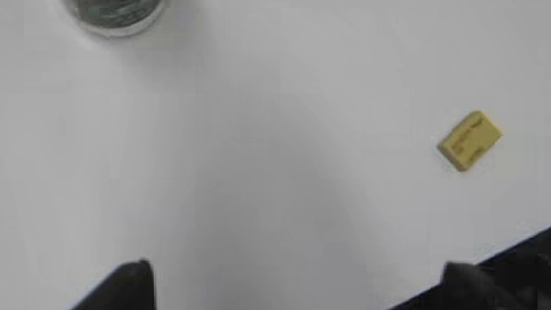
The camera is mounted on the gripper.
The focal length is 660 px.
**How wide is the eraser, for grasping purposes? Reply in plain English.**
Probably around 2.3 centimetres.

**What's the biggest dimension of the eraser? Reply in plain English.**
Approximately 3.4 centimetres.

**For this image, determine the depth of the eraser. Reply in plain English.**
The eraser sits about 38.6 centimetres away.

